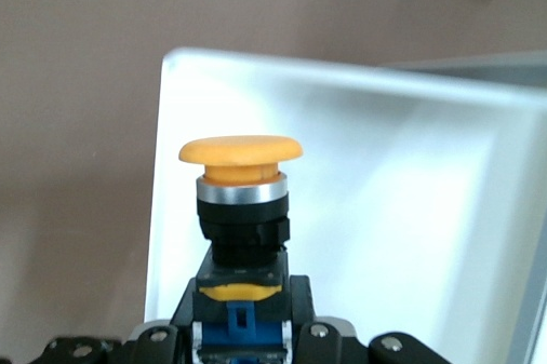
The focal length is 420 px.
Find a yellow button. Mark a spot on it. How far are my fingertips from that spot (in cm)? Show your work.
Where the fingertips would meet: at (248, 298), depth ≈ 16.4 cm
Yellow button: at (236, 160), depth ≈ 12.5 cm
Forward = object depth - fingertip depth = 12.5 - 16.4 = -3.9 cm
Right of the fingertips ≈ -0.1 cm
Down from the fingertips ≈ -5.6 cm
Total distance = sqrt(forward^2 + right^2 + down^2) = sqrt((-3.9)^2 + (-0.1)^2 + (-5.6)^2) = 6.8 cm
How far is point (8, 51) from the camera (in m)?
0.404
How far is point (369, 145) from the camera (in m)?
0.231
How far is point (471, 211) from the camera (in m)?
0.233
